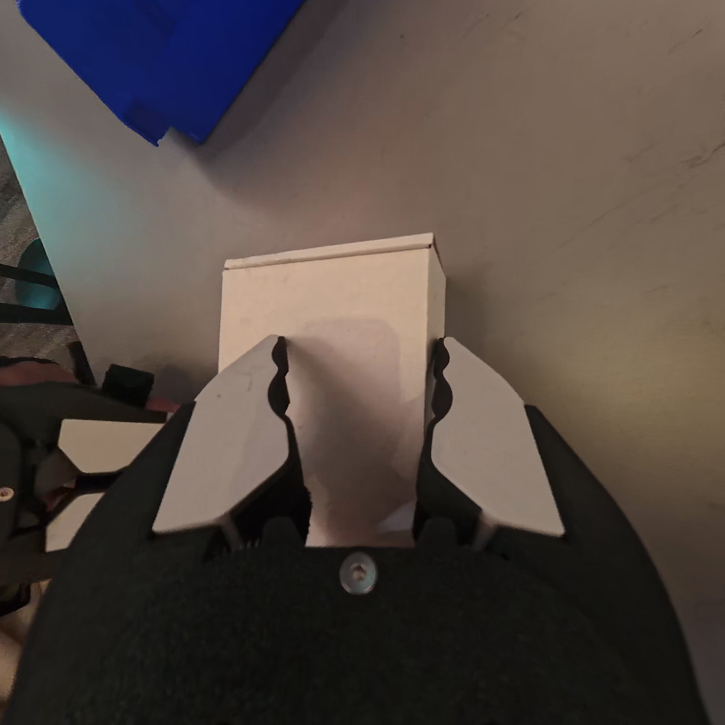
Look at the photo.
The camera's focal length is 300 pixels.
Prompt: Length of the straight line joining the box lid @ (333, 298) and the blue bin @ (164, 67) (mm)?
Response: 186

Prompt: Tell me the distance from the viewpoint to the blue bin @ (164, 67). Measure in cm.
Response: 18.0

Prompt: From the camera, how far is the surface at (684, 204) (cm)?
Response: 13.5

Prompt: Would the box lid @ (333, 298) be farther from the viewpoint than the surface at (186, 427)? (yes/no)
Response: yes

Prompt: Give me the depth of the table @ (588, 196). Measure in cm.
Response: 14.7

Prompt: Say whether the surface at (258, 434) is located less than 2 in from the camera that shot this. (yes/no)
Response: no

